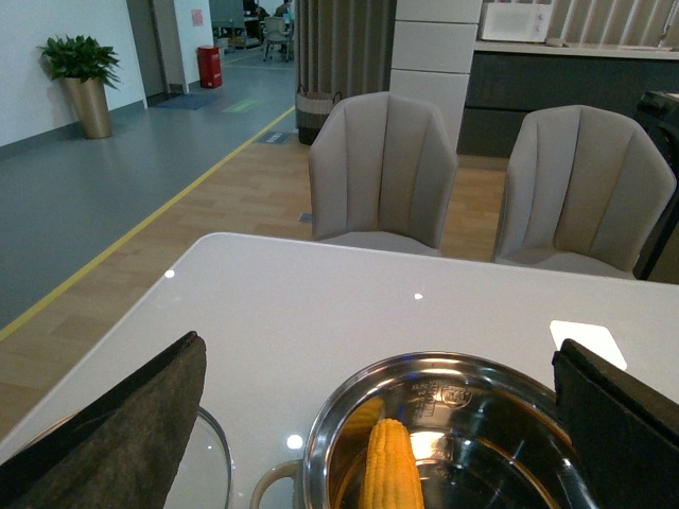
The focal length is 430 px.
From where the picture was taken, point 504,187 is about 132 centimetres away.
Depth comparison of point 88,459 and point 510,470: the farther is point 510,470.
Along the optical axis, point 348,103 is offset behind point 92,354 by 82 centimetres.
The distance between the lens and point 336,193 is 146 centimetres.
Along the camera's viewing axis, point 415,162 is 141 centimetres out.
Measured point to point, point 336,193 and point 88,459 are 142 centimetres apart.
